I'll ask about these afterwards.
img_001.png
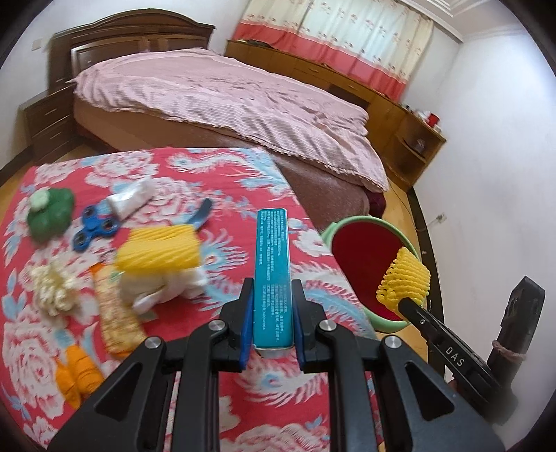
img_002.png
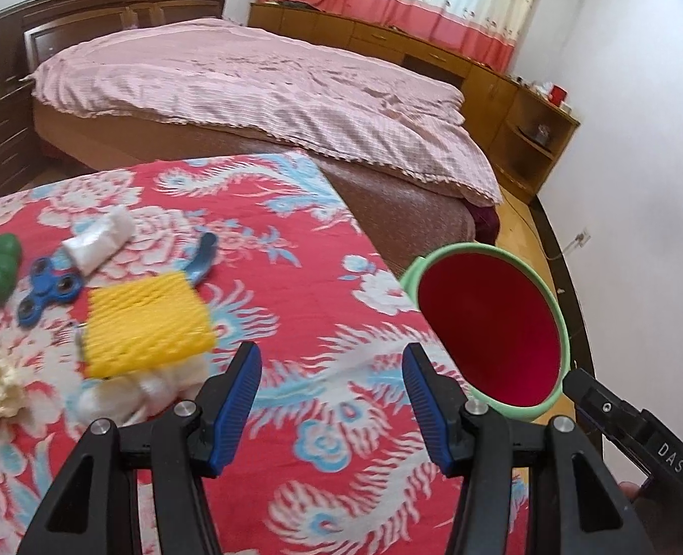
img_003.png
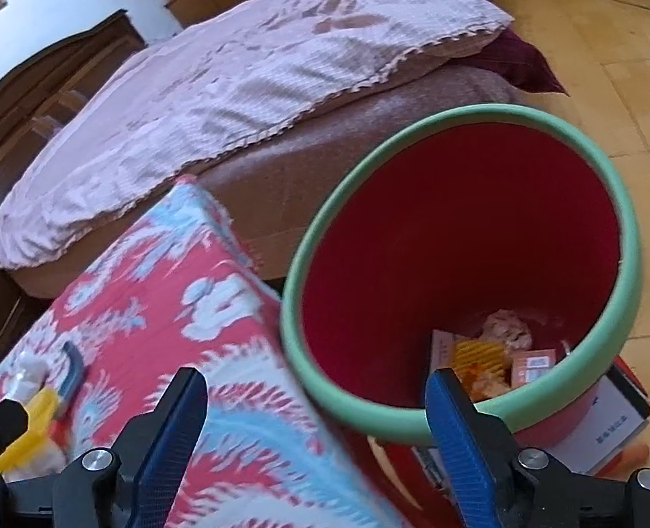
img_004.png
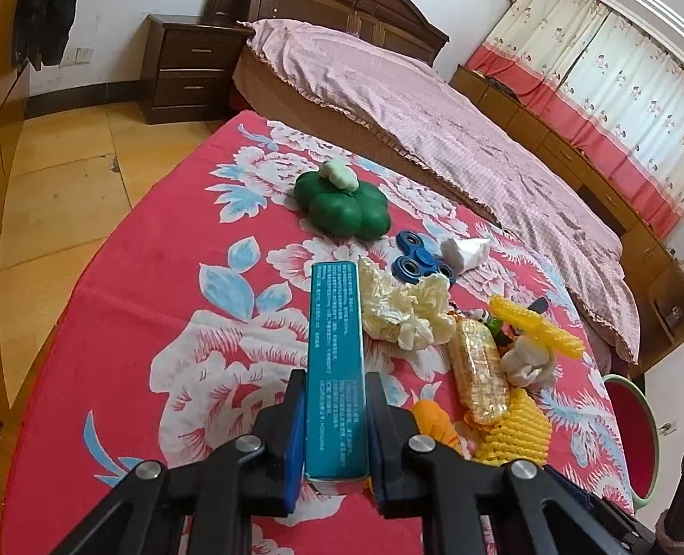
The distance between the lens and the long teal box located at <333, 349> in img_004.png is 11.3 centimeters.
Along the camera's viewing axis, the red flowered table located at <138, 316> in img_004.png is 16.9 centimeters out.
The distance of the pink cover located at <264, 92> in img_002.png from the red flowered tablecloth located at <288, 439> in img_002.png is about 80.5 centimeters.
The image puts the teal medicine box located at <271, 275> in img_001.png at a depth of 10.4 centimeters.
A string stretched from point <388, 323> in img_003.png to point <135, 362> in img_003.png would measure 23.6 centimeters.
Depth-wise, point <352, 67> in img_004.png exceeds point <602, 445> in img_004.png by 105.4 centimeters.
